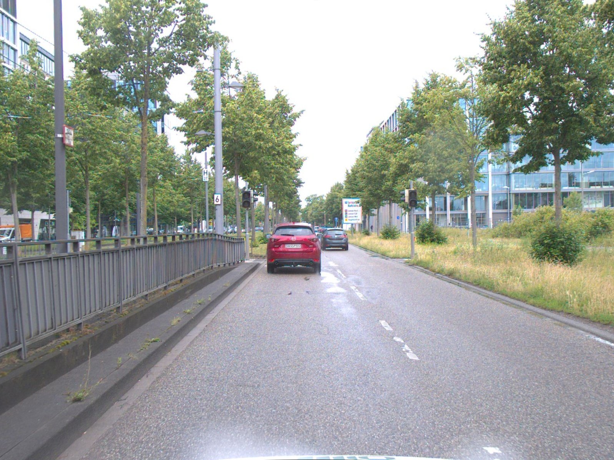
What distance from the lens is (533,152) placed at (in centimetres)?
2314

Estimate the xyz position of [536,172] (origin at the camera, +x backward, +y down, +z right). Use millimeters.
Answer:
(-24213, -2152, 9009)

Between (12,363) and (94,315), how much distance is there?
1980 millimetres

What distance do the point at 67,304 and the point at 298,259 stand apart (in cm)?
1362

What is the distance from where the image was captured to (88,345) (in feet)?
21.0

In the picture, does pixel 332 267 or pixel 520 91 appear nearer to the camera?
pixel 520 91

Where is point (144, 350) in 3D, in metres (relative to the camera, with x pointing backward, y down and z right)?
(-6.99, 1.29, -1.82)

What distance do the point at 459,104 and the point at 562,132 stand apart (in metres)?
11.7

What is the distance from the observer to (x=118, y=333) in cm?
740

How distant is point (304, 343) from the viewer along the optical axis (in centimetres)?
824

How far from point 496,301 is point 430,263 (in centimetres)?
914

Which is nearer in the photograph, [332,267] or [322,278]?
[322,278]

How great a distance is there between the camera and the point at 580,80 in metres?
19.4

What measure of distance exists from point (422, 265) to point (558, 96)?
736 centimetres

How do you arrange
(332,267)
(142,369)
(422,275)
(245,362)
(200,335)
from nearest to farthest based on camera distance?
(142,369)
(245,362)
(200,335)
(422,275)
(332,267)

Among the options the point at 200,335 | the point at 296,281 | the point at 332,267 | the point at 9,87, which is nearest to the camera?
the point at 200,335

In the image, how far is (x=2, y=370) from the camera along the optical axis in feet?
16.1

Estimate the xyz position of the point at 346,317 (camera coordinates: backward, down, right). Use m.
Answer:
(-10.69, 1.43, 0.68)

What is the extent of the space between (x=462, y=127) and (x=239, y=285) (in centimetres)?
2123

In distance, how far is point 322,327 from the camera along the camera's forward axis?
9.44 metres

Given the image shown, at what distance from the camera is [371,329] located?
9442 millimetres

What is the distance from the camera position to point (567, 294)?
11.8 meters

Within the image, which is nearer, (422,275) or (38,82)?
(422,275)
